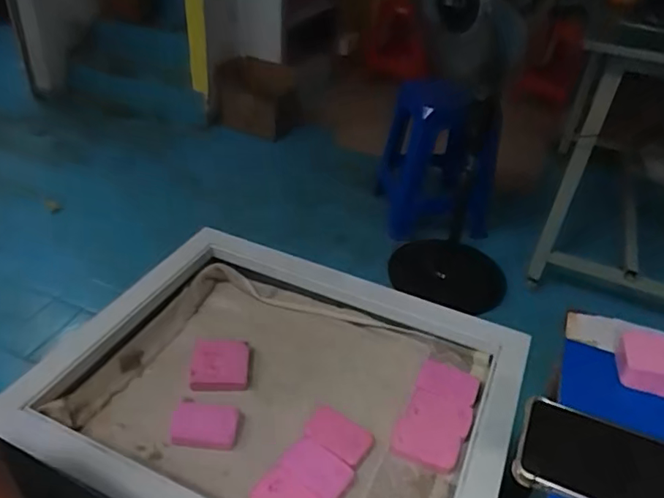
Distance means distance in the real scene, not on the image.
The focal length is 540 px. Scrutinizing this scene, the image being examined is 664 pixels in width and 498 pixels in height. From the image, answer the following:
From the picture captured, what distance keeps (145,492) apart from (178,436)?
0.091 m

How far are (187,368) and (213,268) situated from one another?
188 millimetres

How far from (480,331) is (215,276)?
0.388 m

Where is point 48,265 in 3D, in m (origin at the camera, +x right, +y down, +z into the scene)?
(-0.893, 0.052, 1.691)

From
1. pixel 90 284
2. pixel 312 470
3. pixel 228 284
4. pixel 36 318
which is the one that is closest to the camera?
pixel 312 470

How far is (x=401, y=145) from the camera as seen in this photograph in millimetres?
1981

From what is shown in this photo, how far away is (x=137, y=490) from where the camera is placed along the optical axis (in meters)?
0.505

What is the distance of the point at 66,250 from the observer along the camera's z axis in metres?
1.815

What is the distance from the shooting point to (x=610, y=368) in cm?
47.4

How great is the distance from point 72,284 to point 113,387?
116.2cm

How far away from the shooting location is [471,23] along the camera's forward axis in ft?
3.659

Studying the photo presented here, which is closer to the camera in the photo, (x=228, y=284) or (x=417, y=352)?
(x=417, y=352)

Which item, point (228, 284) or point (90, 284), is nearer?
point (228, 284)

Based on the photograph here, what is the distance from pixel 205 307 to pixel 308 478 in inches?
12.88

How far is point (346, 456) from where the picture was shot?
0.571m

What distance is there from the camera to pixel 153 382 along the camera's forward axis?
2.141 ft

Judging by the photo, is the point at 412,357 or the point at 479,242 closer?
the point at 412,357

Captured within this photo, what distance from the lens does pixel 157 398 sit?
634mm

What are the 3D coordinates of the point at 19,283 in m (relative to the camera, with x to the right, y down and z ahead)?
(-0.936, 0.104, 1.607)

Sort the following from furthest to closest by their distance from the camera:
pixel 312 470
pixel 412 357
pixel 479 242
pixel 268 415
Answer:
pixel 479 242
pixel 412 357
pixel 268 415
pixel 312 470

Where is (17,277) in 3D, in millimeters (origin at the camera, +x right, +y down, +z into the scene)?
(-955, 85, 1628)

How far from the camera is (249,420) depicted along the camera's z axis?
62.1cm

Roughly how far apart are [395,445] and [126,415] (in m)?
0.306
